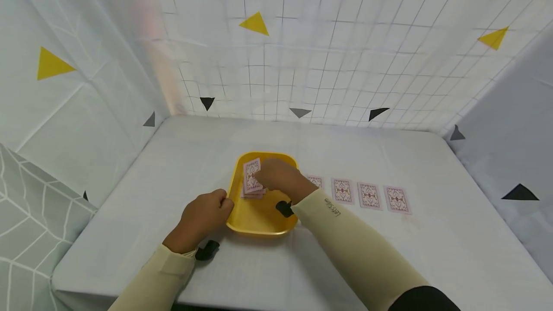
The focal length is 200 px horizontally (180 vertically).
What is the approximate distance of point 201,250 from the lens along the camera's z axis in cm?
40.7

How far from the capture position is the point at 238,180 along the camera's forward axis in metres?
0.546

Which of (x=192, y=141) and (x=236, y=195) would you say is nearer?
(x=236, y=195)

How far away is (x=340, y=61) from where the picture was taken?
0.566 m

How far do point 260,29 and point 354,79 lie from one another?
30.9 centimetres

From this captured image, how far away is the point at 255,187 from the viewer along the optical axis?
48.8 centimetres

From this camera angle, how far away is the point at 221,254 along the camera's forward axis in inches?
17.10

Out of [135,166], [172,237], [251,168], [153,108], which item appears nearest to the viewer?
[172,237]

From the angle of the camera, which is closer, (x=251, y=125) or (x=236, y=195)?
(x=236, y=195)

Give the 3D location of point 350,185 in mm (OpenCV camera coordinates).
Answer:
(223, 89, 573)

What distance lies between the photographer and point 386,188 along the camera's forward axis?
22.54 inches

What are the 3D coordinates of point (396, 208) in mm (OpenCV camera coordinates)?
(326, 148, 529)

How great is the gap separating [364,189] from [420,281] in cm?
31.9

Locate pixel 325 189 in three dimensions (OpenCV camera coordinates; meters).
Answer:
(0.151, 0.100, 0.562)

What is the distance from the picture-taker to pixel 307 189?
358mm

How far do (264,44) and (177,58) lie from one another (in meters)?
0.260

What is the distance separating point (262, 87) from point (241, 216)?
436 mm

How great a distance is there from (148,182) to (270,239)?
1.195 feet

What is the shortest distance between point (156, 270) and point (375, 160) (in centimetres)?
63.7

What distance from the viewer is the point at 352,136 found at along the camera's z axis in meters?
0.729

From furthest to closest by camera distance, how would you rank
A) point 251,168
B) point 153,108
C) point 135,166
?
1. point 153,108
2. point 135,166
3. point 251,168

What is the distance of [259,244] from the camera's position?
453 mm

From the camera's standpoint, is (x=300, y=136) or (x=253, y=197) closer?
(x=253, y=197)
